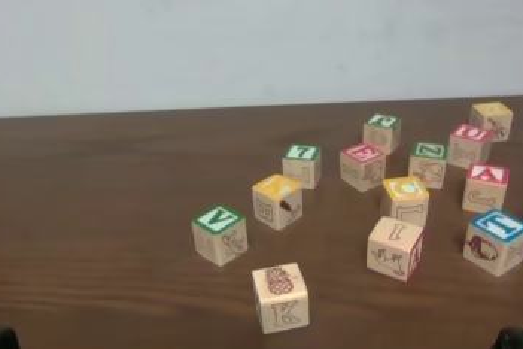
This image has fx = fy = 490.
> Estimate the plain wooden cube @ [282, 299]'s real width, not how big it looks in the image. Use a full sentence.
Measured across, the plain wooden cube @ [282, 299] comes to 3.2 cm.
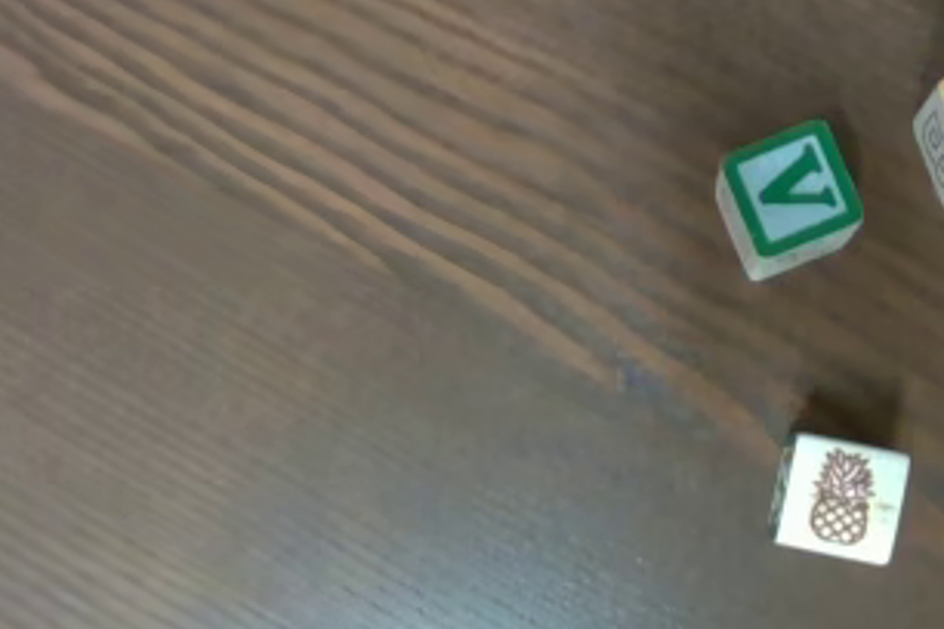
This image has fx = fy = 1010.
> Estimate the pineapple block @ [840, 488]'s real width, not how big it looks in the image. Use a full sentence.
Measured across, the pineapple block @ [840, 488] comes to 3.1 cm.
